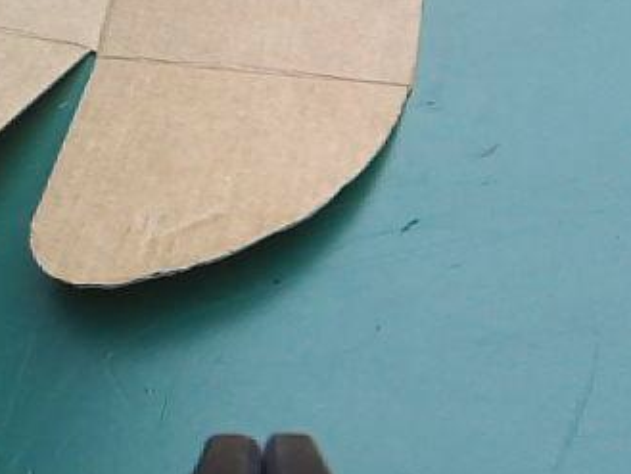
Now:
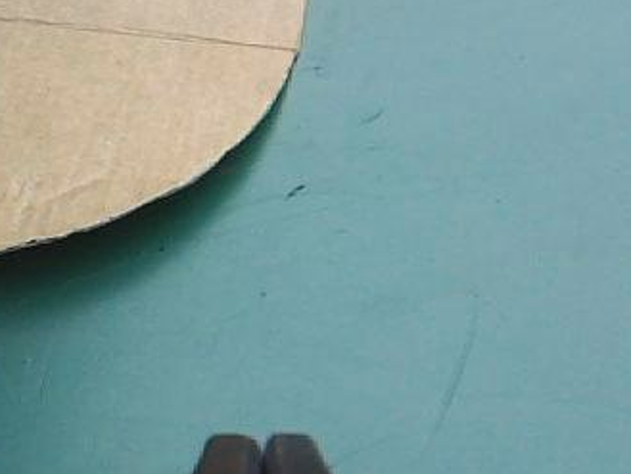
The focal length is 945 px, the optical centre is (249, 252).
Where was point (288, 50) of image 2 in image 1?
[402, 86]
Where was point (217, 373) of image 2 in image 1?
[334, 405]
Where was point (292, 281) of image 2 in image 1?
[407, 315]
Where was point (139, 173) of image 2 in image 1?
[256, 208]
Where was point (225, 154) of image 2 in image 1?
[340, 189]
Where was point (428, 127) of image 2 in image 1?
[544, 162]
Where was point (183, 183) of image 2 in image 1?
[300, 217]
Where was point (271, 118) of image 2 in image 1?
[385, 152]
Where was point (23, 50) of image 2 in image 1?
[145, 88]
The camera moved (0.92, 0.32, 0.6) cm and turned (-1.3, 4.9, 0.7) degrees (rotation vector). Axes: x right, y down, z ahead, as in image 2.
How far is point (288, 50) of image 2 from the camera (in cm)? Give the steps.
Same point in image 1: (402, 86)
Lens distortion: small
Without the rotation = (402, 86) rotated by (1.3, -4.9, -0.7) degrees = (318, 64)
Disparity in x = 318 - 288 = 30 px
Pixels from centre = 318 - 249 = 69 px
Depth = (focal length · move right - pixels from centre · move ahead) / disparity = (945 · 0.92 - 69 · 0.6) / 30 = (869.4 - 41.4) / 30 = 828 / 30 = 27.6 cm
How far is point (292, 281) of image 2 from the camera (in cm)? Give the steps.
Same point in image 1: (407, 315)
Lens distortion: small
Without the rotation = (407, 315) rotated by (1.3, -4.9, -0.7) degrees = (325, 292)
Disparity in x = 325 - 292 = 33 px
Pixels from centre = 325 - 249 = 76 px
Depth = (focal length · move right - pixels from centre · move ahead) / disparity = (945 · 0.92 - 76 · 0.6) / 33 = (869.4 - 45.6) / 33 = 823.8 / 33 = 25.0 cm
